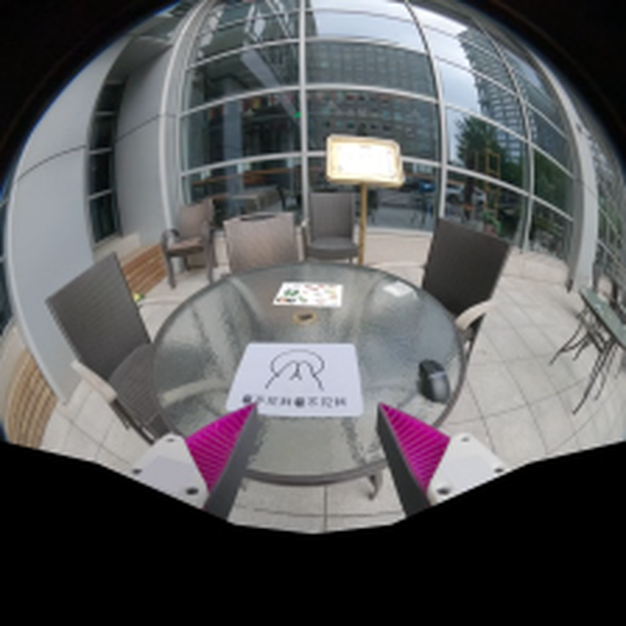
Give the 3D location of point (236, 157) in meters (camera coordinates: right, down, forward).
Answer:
(-1.055, -2.104, 2.726)

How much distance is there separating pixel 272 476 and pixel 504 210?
13.647 ft

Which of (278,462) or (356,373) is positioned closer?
(278,462)

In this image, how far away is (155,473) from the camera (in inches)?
2.49

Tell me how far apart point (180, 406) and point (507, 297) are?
3376 millimetres

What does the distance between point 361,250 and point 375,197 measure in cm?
195.1

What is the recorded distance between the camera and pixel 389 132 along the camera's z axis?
7.666ft

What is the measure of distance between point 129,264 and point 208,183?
1.587 meters

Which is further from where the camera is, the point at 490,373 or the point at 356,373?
the point at 490,373

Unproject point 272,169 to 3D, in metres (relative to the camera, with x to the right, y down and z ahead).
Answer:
(-0.535, -1.867, 2.771)

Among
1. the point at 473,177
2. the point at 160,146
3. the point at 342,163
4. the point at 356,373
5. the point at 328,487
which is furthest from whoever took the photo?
the point at 473,177

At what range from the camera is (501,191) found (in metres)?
2.435

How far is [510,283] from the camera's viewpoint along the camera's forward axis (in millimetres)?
2716

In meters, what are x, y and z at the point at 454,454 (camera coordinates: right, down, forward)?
(0.062, 0.062, 0.080)

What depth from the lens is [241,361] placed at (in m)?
0.553

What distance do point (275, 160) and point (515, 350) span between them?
11.252 feet

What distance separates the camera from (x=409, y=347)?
1.888 feet

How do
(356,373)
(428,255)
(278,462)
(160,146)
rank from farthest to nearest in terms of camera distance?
1. (160,146)
2. (428,255)
3. (356,373)
4. (278,462)

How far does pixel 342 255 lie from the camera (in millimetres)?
2380

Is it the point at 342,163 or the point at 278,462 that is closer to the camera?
the point at 278,462

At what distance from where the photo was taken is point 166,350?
59.0 cm

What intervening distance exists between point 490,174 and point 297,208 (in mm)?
2886

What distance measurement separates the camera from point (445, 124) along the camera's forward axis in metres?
2.029
